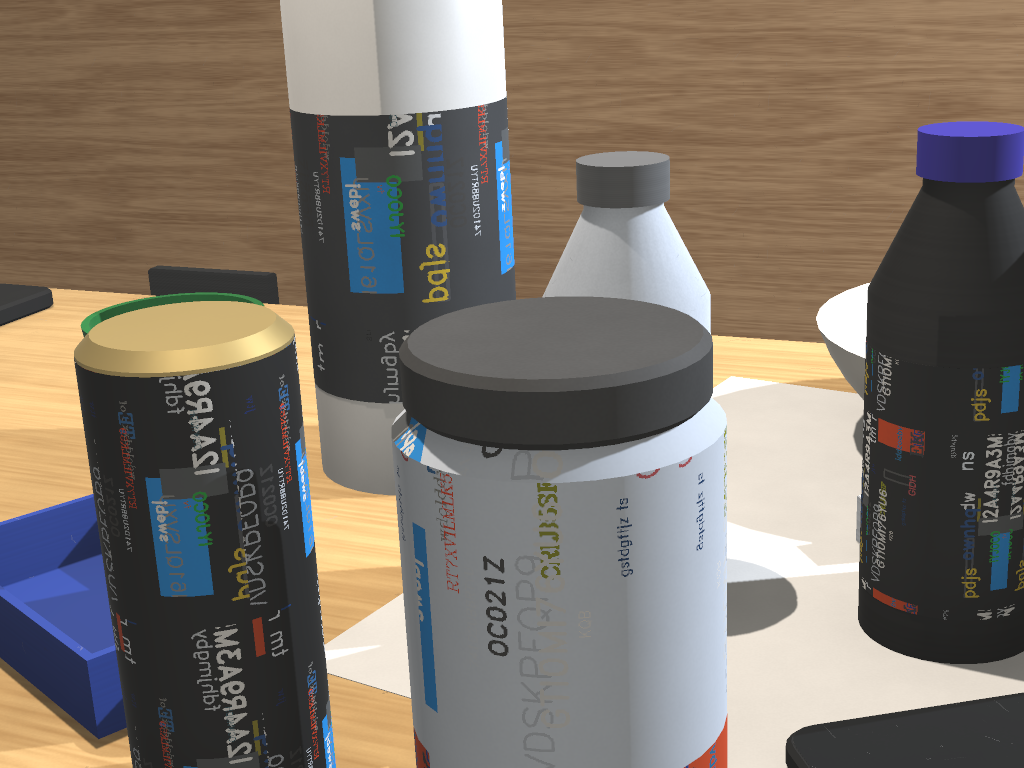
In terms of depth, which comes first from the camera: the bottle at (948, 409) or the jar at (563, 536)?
the jar
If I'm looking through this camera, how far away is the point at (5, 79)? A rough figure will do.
349 cm
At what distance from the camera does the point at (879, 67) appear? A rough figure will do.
275 cm
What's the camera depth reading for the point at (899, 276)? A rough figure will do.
43 cm
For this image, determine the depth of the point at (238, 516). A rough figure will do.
35 cm
